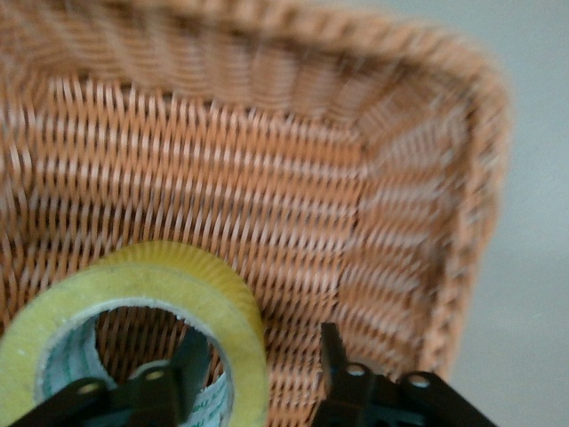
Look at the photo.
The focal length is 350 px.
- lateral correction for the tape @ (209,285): Left.
